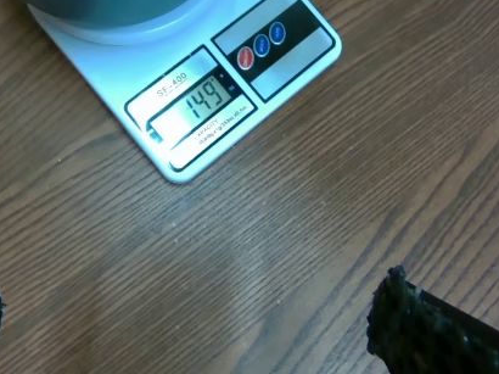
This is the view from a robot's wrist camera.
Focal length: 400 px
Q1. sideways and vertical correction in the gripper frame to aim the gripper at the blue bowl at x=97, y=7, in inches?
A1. It's 1.8 in to the left and 2.1 in up in the gripper's frame.

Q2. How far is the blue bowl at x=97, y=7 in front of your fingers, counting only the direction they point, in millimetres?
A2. 138 mm ahead.

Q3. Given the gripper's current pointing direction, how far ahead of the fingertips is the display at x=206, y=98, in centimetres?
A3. Looks like 17.5 cm.

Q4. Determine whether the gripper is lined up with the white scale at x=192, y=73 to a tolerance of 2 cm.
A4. yes

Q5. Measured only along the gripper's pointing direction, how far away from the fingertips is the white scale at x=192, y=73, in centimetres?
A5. Something like 18.3 cm.

